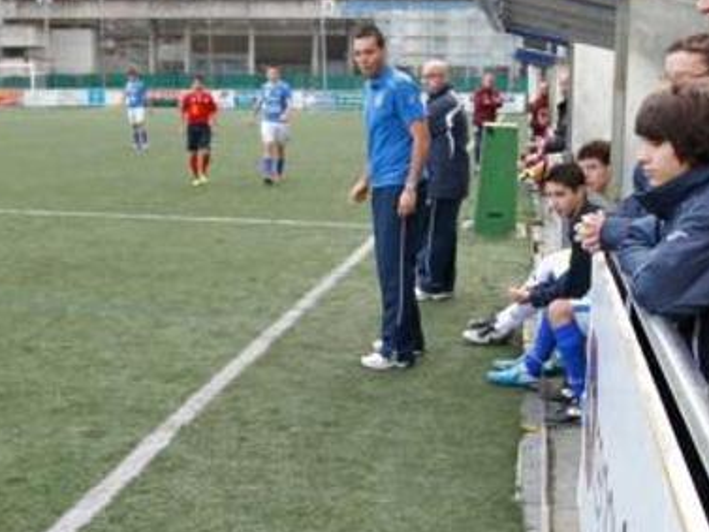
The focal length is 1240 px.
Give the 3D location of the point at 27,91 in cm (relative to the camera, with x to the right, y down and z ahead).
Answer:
(-1496, -805, 5592)

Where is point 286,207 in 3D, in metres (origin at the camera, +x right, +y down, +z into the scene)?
(-0.85, -0.73, 15.54)

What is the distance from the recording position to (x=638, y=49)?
6.21 meters

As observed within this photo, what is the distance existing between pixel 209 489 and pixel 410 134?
112 inches

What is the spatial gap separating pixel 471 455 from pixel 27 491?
2045 millimetres

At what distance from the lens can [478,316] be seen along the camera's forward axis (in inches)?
360

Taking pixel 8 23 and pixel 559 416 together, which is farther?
pixel 8 23

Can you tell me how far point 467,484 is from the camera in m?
5.41

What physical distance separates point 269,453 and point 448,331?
3.02 m

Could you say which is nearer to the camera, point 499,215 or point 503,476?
point 503,476

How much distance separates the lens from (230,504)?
5048 millimetres

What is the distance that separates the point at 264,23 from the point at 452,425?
2983 inches

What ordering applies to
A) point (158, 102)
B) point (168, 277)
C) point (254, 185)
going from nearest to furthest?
point (168, 277)
point (254, 185)
point (158, 102)

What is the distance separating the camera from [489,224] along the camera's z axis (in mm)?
13094

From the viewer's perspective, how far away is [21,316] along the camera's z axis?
8728mm

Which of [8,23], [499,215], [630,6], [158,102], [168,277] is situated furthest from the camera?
[8,23]

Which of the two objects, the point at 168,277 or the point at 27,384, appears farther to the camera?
the point at 168,277

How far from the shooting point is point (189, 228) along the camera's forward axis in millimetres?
13404

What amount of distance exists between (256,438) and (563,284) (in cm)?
179

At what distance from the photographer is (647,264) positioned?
3.08 m

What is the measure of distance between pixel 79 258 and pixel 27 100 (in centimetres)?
4667

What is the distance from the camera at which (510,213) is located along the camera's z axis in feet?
43.3

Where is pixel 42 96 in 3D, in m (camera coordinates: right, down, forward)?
(-14.20, -7.75, 55.72)
